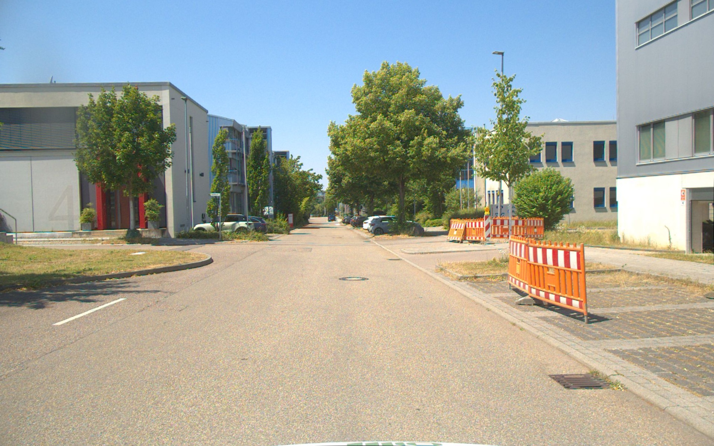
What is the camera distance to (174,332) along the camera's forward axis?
28.7 ft

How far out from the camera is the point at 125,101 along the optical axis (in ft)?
111

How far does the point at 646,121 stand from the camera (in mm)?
28507

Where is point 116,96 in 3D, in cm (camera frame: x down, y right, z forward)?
(-761, -1599, 3892)

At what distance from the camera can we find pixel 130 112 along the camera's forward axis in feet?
110

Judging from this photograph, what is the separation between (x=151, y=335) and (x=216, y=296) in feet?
14.6

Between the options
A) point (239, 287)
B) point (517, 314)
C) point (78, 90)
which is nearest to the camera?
point (517, 314)

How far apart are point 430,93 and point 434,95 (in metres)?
0.44

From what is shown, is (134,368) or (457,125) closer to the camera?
(134,368)

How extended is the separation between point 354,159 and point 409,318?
31206mm

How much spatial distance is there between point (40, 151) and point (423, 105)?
2524 cm

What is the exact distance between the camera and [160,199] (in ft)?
130

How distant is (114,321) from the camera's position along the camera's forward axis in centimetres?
965

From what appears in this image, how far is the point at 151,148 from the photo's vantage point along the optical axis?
112 feet

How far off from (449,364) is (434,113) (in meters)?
35.3

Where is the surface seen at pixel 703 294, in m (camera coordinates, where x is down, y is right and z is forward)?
(1.30, 6.12, 10.78)

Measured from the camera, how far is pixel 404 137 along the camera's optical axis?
3954 cm

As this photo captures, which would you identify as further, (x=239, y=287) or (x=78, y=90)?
(x=78, y=90)

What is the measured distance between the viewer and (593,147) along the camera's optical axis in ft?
152

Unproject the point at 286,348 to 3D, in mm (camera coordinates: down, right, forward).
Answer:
(1541, -959, 7513)

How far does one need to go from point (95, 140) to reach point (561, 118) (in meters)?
40.5

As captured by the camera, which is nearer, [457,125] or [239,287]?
[239,287]

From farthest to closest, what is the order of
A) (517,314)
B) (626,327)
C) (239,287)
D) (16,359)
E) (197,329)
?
1. (239,287)
2. (517,314)
3. (197,329)
4. (626,327)
5. (16,359)
